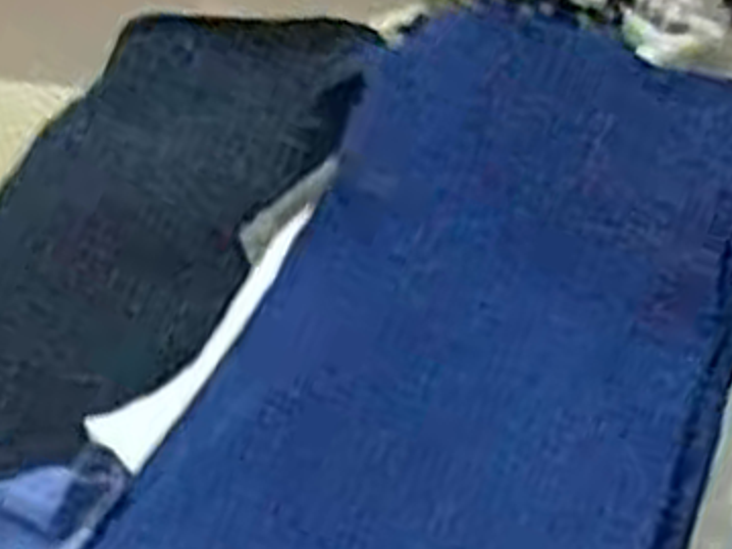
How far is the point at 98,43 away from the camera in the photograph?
233.7cm

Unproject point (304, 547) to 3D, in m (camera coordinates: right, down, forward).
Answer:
(-0.026, 0.116, 0.652)

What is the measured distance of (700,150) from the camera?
837 mm

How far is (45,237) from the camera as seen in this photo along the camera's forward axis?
2.985ft

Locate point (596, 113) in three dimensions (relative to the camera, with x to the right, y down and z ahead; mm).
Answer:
(126, -88, 857)

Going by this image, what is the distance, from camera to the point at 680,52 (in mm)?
1903

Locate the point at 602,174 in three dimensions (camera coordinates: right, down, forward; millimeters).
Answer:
(124, -52, 819)

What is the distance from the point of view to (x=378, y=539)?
0.648 meters

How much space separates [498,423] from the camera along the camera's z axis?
70.1 cm

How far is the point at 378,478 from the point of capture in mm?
686

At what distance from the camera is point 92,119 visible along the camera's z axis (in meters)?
0.989

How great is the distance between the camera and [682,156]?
83.3cm
